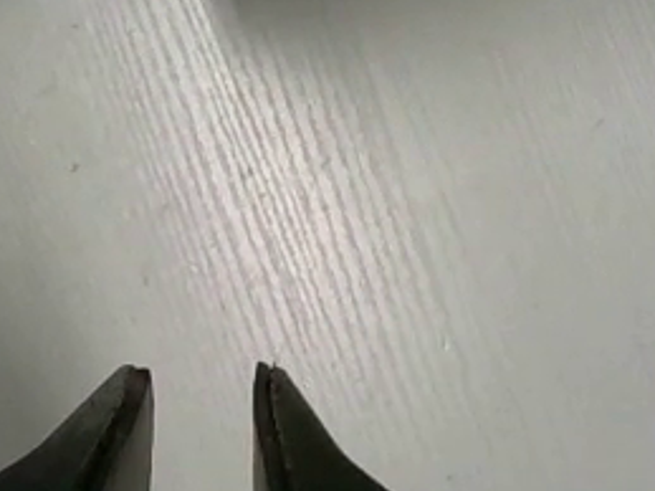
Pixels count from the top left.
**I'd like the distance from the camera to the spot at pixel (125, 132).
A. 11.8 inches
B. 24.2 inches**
A. 11.8 inches

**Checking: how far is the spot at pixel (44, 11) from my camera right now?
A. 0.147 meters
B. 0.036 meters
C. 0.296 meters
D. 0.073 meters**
C. 0.296 meters

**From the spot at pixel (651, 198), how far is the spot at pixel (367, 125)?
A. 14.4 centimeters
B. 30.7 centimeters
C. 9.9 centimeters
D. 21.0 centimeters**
C. 9.9 centimeters

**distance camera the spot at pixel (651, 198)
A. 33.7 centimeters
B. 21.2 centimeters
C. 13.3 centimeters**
A. 33.7 centimeters

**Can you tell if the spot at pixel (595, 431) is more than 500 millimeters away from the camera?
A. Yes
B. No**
B. No

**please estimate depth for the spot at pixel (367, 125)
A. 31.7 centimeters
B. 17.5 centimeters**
A. 31.7 centimeters

